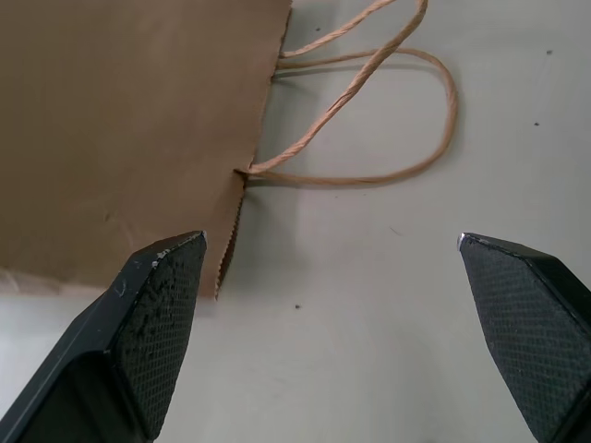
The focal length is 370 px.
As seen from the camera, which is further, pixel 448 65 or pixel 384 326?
pixel 448 65

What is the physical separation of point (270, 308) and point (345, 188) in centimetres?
6.1

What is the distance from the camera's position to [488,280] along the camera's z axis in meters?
0.088

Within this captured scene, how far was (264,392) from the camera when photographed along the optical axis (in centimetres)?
12.6

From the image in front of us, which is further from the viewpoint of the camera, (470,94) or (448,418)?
(470,94)

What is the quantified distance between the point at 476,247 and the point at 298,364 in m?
0.073

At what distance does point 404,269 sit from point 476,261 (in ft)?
0.147

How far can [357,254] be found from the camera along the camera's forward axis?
0.478ft

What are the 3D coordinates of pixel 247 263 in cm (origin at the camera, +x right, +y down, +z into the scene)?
(-2.0, 1.8, 15.4)

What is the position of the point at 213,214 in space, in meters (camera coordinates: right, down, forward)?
(-0.036, -0.003, 0.160)

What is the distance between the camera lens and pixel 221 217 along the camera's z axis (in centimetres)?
16.1

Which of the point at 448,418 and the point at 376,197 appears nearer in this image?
the point at 448,418

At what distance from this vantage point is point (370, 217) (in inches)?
5.99

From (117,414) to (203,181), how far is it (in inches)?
4.65

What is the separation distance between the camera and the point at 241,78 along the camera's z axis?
19.6cm

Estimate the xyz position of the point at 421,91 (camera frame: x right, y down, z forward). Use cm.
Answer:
(6.2, -6.4, 17.7)

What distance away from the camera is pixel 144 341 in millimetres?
64

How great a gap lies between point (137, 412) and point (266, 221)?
106mm

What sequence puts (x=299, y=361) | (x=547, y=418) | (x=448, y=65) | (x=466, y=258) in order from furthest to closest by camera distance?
(x=448, y=65), (x=299, y=361), (x=466, y=258), (x=547, y=418)

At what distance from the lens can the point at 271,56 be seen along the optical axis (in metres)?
0.206

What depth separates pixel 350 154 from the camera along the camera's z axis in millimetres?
169

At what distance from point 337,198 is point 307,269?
3.5 cm

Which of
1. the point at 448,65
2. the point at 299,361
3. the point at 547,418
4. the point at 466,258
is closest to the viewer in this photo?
the point at 547,418
